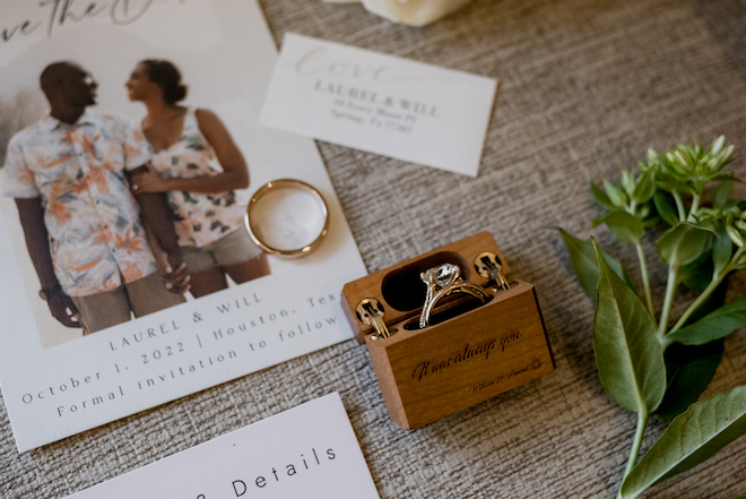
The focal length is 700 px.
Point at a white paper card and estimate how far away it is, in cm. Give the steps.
Pixel: (380, 103)
Edges: (271, 80), (486, 128)
Apparent size = √((486 − 271)² + (128 − 80)²) = 220 px
Physical size ≈ 7.0 cm
Depth = focal length × physical size ÷ apparent size = 700 × 7.0 ÷ 220 = 22.3 cm
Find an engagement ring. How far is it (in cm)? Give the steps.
Pixel: (445, 287)
Edges: (425, 297), (476, 284)
Apparent size = √((476 − 425)² + (297 − 284)²) = 53 px
Physical size ≈ 1.4 cm
Depth = focal length × physical size ÷ apparent size = 700 × 1.4 ÷ 53 = 18.5 cm
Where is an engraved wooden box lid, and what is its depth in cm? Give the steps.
Pixel: (451, 341)
Edges: (356, 336), (548, 341)
Apparent size = √((548 − 356)² + (341 − 336)²) = 192 px
Physical size ≈ 5.0 cm
Depth = focal length × physical size ÷ apparent size = 700 × 5.0 ÷ 192 = 18.2 cm
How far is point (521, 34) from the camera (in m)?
0.234
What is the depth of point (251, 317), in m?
0.202
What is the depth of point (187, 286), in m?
0.202
